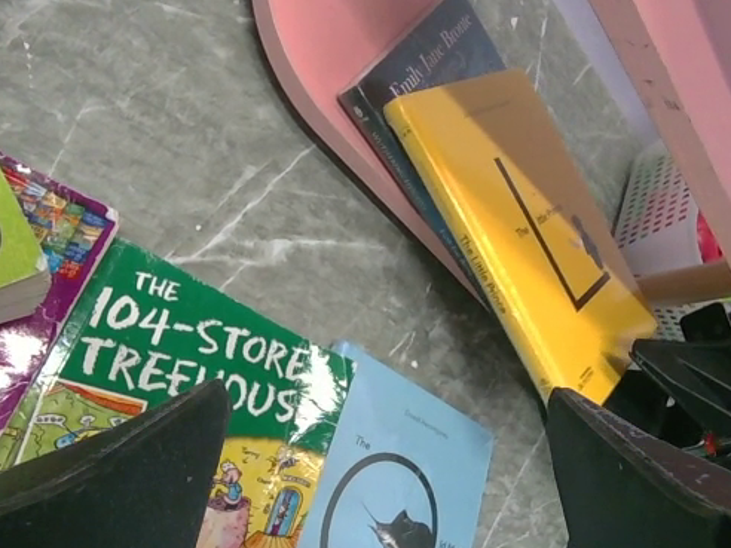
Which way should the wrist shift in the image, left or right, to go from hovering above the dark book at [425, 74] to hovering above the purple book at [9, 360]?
Left.

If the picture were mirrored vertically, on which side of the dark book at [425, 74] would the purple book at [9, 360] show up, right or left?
Left.

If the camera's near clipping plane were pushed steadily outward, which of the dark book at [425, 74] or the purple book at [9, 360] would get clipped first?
The purple book.

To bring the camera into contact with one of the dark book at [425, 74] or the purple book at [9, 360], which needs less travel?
The purple book.

